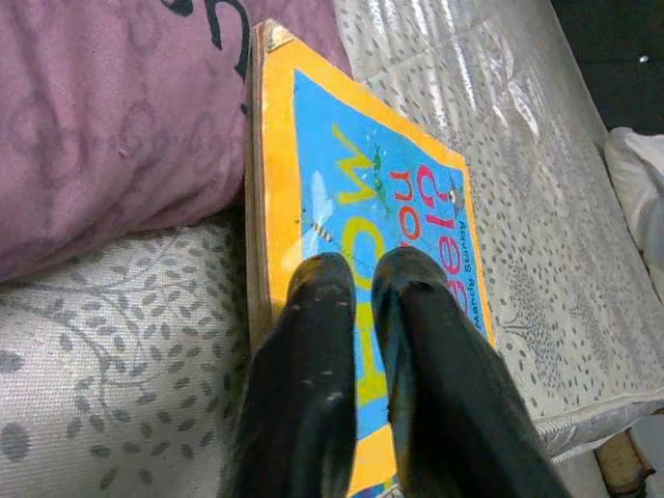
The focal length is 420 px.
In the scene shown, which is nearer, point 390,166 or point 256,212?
point 256,212

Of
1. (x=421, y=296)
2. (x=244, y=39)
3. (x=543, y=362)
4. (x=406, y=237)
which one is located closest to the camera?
(x=421, y=296)

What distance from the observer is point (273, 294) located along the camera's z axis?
0.128 metres

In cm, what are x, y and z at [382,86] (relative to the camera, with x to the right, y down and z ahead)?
(2.8, -9.7, 25.1)

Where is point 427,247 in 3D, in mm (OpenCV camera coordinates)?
(47, -1, 212)

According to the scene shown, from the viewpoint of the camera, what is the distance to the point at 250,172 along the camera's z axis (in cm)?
13.8

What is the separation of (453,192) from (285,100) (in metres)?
0.141

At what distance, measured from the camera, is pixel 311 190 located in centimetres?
15.2

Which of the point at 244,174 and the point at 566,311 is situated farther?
the point at 566,311

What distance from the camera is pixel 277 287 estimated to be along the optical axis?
12.9cm

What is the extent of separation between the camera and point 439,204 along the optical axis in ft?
0.773

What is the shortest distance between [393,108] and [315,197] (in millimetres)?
125

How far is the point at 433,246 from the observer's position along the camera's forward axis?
0.216m

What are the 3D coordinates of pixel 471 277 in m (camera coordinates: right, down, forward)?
(0.078, 0.016, 0.241)

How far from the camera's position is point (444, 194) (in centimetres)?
24.6

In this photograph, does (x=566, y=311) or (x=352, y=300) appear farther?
(x=566, y=311)

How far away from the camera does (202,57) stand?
4.40 inches

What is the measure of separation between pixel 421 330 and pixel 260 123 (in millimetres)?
97

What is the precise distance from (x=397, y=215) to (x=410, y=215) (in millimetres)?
12

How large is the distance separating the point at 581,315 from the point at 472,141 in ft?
0.577

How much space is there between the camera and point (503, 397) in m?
0.060

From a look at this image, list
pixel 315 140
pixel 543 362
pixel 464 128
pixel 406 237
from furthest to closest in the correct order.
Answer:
pixel 464 128, pixel 543 362, pixel 406 237, pixel 315 140
